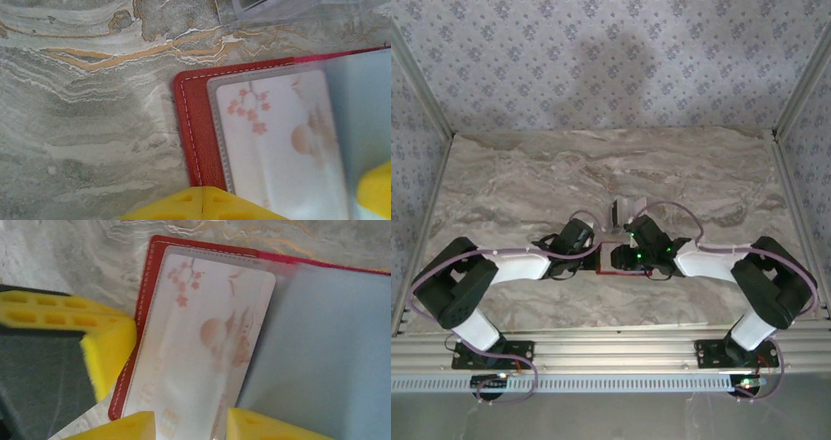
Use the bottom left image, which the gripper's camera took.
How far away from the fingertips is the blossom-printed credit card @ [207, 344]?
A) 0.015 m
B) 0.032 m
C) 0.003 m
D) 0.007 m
B) 0.032 m
